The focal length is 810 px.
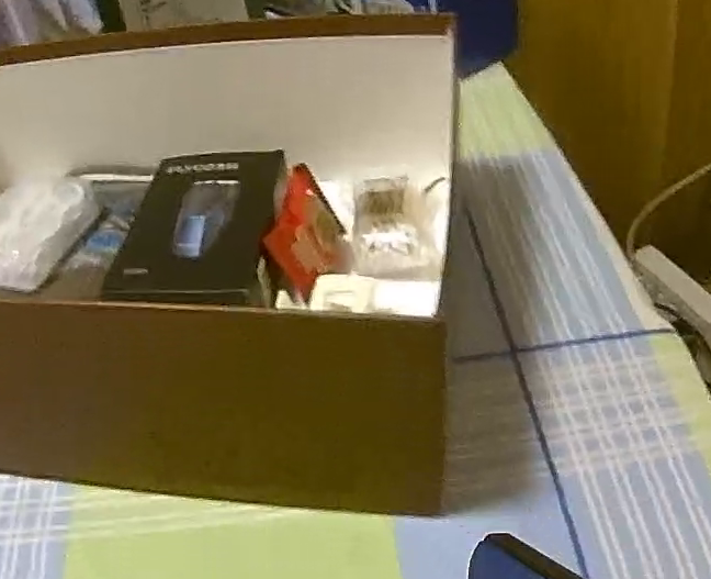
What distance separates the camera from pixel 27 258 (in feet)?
1.430

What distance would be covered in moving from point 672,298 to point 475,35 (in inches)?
13.39

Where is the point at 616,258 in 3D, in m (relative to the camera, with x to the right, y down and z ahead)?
(0.151, -0.019, 0.458)

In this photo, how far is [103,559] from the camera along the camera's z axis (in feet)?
1.104

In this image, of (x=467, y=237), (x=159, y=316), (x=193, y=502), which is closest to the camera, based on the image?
(x=159, y=316)

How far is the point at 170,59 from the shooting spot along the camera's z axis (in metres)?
0.479

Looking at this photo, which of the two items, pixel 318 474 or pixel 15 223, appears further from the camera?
pixel 15 223

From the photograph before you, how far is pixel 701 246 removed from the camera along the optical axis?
3.244 feet

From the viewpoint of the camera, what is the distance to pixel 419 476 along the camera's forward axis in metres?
0.324

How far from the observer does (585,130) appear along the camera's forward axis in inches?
34.54

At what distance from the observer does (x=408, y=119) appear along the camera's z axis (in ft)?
1.597

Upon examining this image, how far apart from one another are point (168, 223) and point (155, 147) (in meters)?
0.106

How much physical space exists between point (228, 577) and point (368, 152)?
0.915 ft

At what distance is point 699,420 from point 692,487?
1.58 inches

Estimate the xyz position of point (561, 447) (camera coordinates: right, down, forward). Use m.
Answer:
(0.096, 0.071, 0.366)

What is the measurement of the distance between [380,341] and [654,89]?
718 millimetres

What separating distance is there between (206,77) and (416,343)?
28.0 centimetres

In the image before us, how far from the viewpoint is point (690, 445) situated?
14.15 inches

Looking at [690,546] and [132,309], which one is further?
[690,546]

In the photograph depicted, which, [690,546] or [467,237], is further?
[467,237]

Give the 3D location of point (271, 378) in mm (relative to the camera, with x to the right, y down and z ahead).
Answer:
(-30, 32, 295)

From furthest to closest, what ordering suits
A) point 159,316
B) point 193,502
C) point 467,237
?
point 467,237
point 193,502
point 159,316

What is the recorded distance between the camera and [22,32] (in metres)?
1.453
